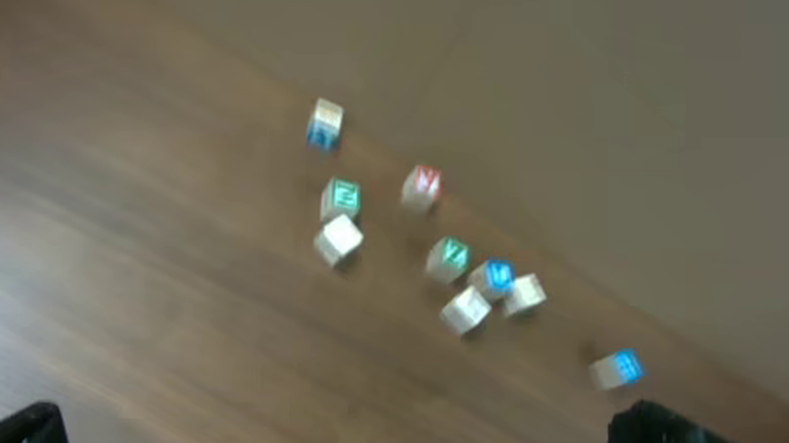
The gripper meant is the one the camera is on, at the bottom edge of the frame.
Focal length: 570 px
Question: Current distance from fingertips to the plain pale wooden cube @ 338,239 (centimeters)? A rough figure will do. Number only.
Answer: 44

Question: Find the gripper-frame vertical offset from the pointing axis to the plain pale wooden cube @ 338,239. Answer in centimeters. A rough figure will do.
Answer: down 17

